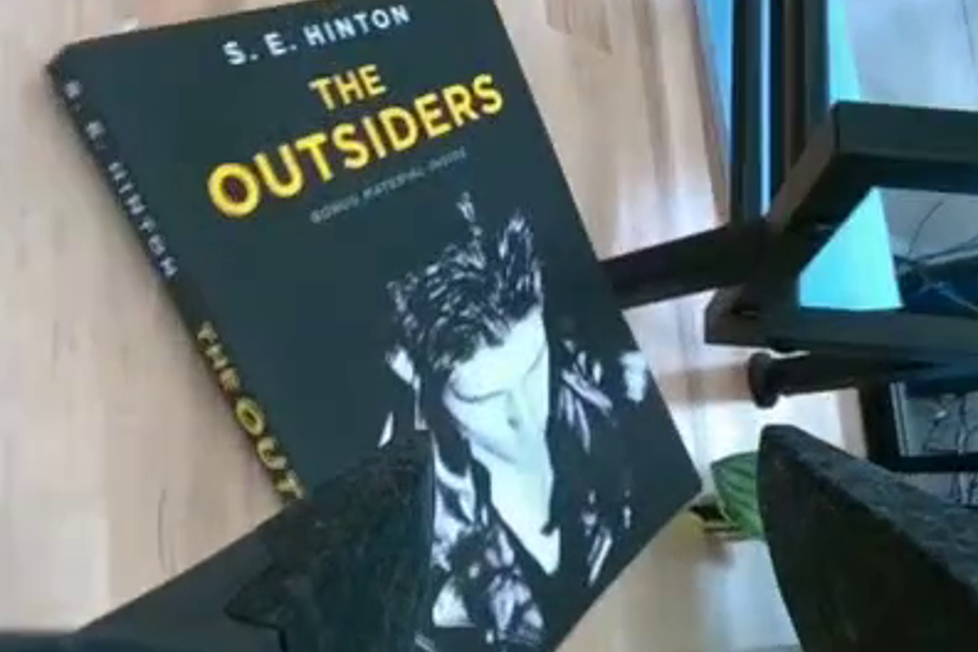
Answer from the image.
In gripper-forward terms, how far away is the book @ 398,295 from the tips? Roughly is fine.
=> roughly 13 cm
For the book @ 398,295, what's the left/right correction for the gripper? Roughly is fine.
=> left by 5 cm
